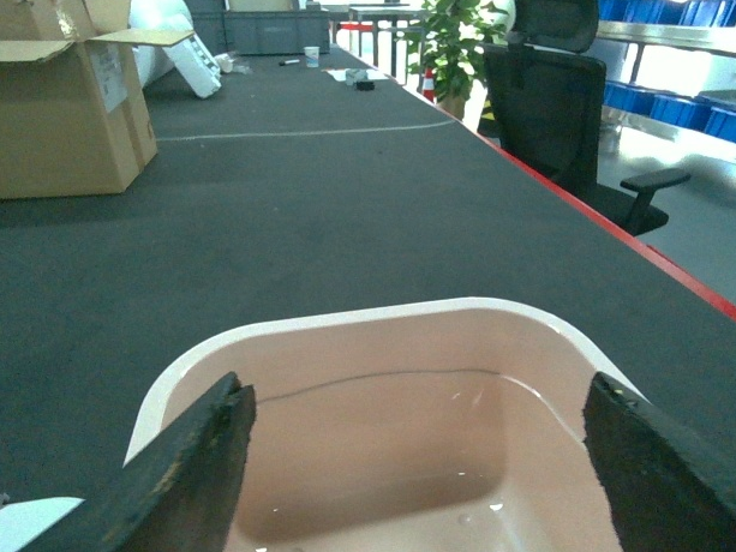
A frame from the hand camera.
(1) Quick one: the surface at (330, 307) or the surface at (414, 246), which is farther out from the camera?
Solution: the surface at (414, 246)
(2) Does the camera see the surface at (603, 474) at a greater distance than the surface at (437, 397)? Return a boolean.
Solution: false
(3) Camera distance of the surface at (495, 449)? No need to be exact.
Solution: ~33 centimeters
(4) Estimate, in the real 3D scene, the distance from the surface at (437, 397) to the surface at (414, 246). No need to be exact.
Solution: ~41 centimeters
(5) I wonder if the surface at (149, 220) is further away from the camera than the surface at (609, 384). Return a boolean.
Solution: true
(6) What's the as-the-crow-flies distance from the surface at (603, 474) to the surface at (149, 220)? No need to be exact.
Solution: ~80 centimeters
